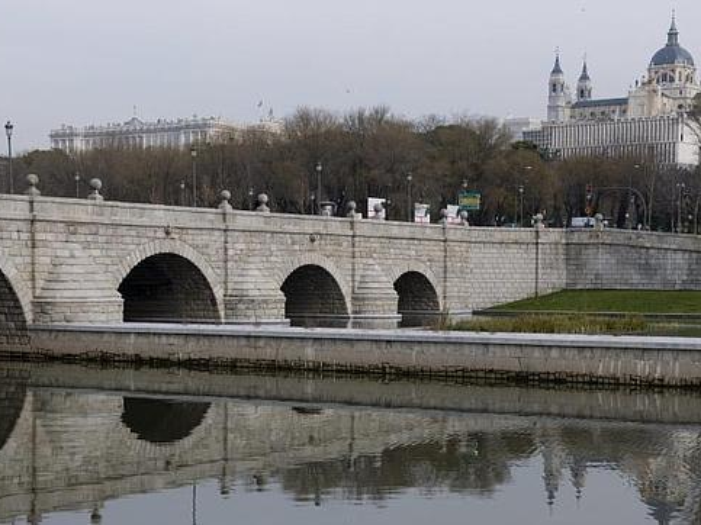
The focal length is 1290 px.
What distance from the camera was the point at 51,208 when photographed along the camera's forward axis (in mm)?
39017

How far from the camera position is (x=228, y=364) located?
34851 millimetres

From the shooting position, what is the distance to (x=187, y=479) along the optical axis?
70.6 ft

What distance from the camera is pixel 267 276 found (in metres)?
47.6

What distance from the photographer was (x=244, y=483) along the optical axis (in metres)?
21.1

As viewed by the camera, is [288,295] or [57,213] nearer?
[57,213]

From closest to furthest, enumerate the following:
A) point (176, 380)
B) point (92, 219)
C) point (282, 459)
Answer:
point (282, 459), point (176, 380), point (92, 219)

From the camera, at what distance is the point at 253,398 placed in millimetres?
30817

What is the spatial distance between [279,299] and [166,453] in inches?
896

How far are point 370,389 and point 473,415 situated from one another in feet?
13.9

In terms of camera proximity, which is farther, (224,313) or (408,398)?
(224,313)

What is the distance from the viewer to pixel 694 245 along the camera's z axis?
212ft

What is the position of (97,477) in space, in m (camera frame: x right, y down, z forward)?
(-4.23, 3.61, 21.41)

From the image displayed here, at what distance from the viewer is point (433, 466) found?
22556 mm

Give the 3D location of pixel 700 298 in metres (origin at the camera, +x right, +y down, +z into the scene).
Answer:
(16.29, 1.66, 60.44)

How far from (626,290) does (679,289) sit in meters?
2.61

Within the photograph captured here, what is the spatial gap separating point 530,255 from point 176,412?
130 feet

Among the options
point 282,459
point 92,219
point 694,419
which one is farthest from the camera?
point 92,219

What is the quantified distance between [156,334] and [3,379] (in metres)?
4.34

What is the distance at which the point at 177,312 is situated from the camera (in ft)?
153

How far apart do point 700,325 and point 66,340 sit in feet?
80.1

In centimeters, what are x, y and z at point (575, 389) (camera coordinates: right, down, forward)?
(544, 307, 3128)

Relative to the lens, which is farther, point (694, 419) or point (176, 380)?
point (176, 380)
